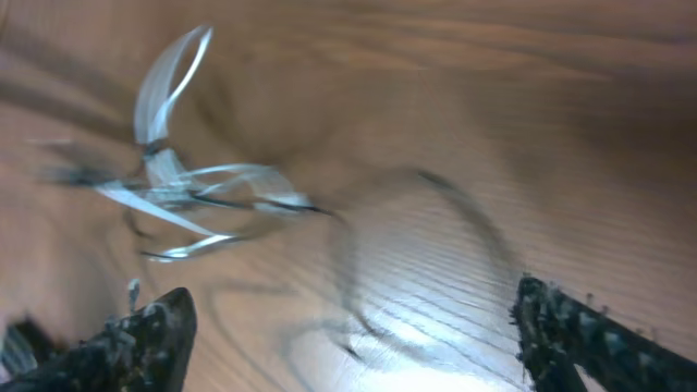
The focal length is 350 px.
Prompt: Figure out whether the spot at column 480, row 374 or the spot at column 139, row 326 is nearer the camera.
Response: the spot at column 139, row 326

Prompt: Estimate the distance from the camera to the spot at column 240, row 29.
Response: 0.333 metres

Prompt: Guess how far the spot at column 520, row 49 is from the lens.
Response: 0.210 metres

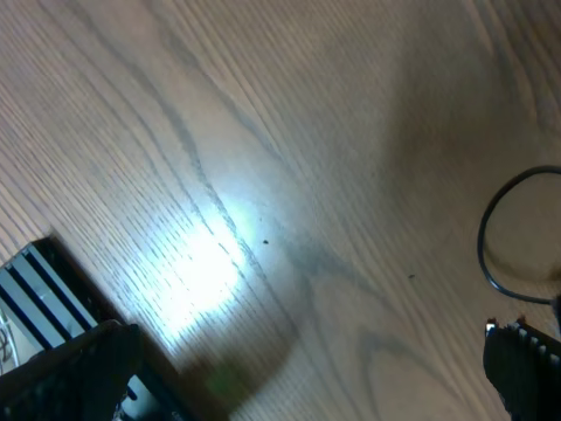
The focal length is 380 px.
Prompt: Figure out whether the spot at column 345, row 30 or the spot at column 185, row 337 is nearer the camera.
Response: the spot at column 345, row 30

Prompt: Estimate the distance from the camera to the spot at column 552, row 179.
Response: 0.287 metres

Prompt: Guess how far the spot at column 433, row 32 is from the lens.
Response: 0.286 metres

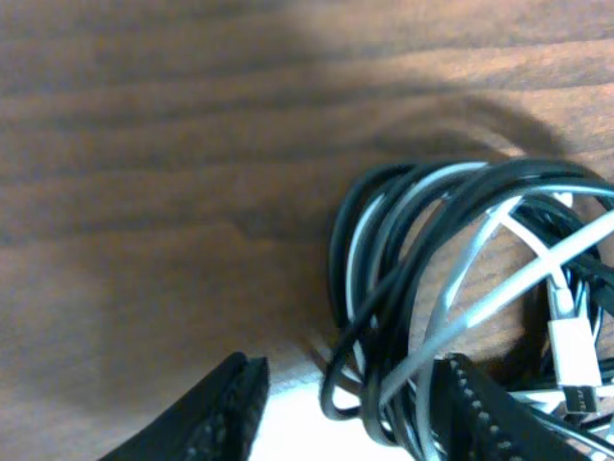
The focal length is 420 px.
Prompt: Estimate the distance from the camera to the spot at column 545, row 122.
Response: 0.118 metres

Prompt: Guess how far the spot at column 315, row 313 is from the lens.
Response: 0.113 metres

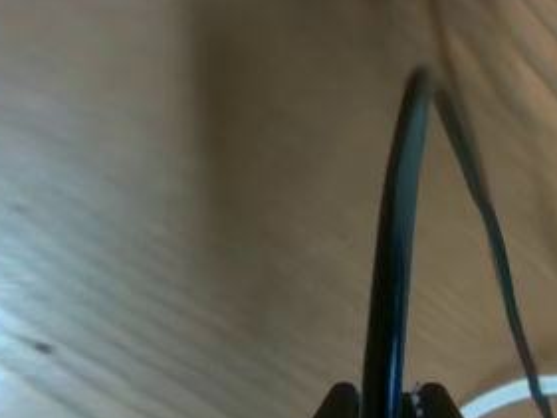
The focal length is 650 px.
Prompt: Estimate the distance from the camera to the spot at column 548, row 341.
Response: 0.272 metres

Prompt: Guess how far the spot at column 520, row 173 is from the lens.
Response: 0.255 metres

